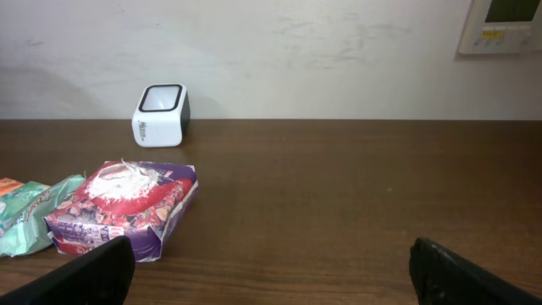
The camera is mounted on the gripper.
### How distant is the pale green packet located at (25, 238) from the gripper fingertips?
31.9 centimeters

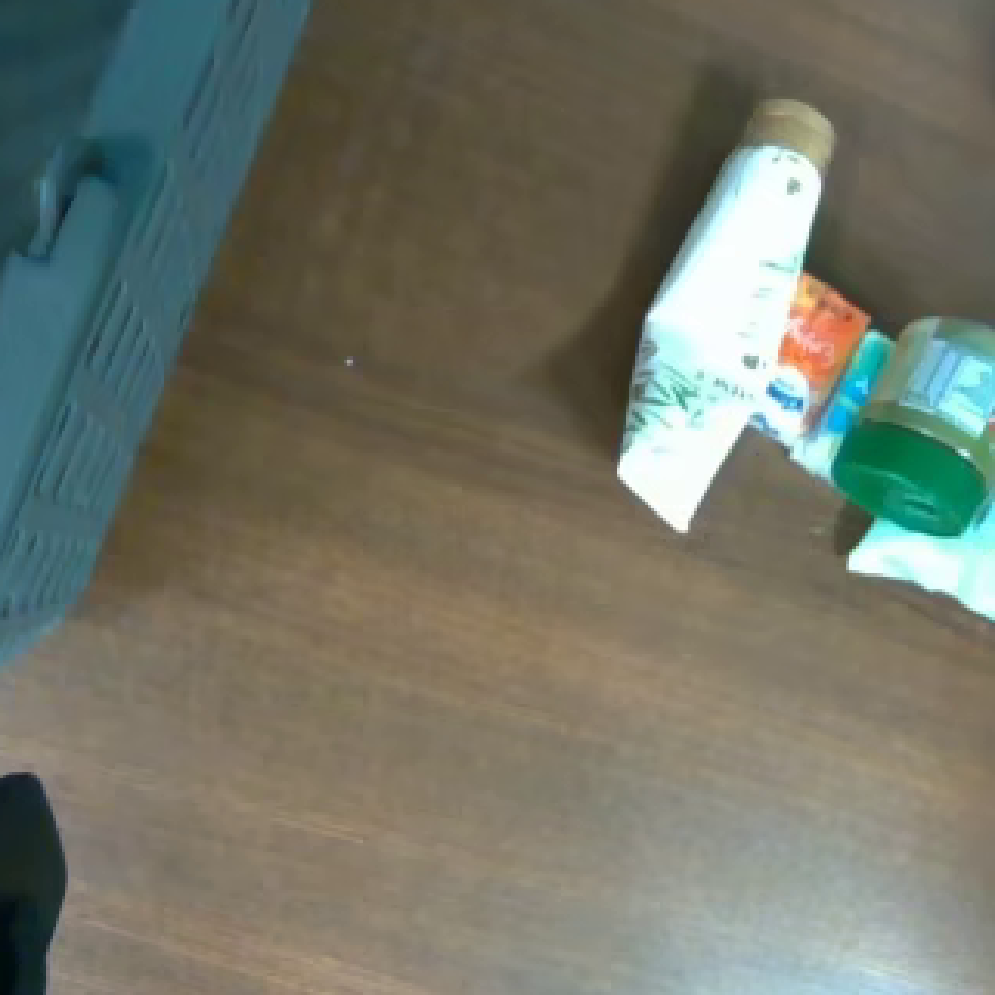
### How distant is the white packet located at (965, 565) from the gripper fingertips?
43.2 centimeters

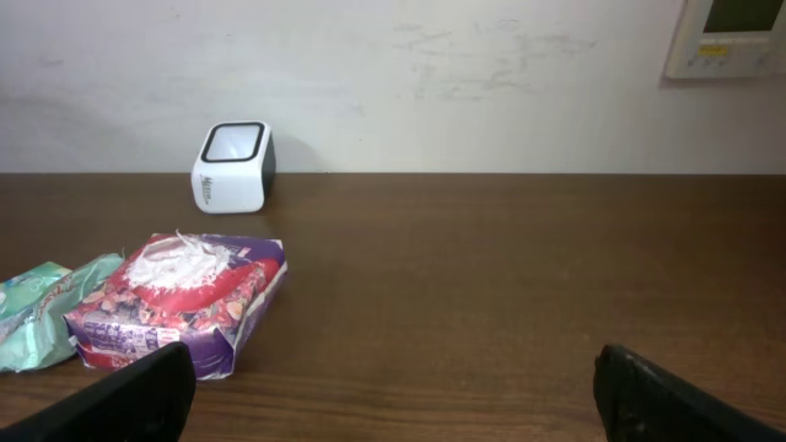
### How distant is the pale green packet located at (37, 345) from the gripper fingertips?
31.9 centimeters

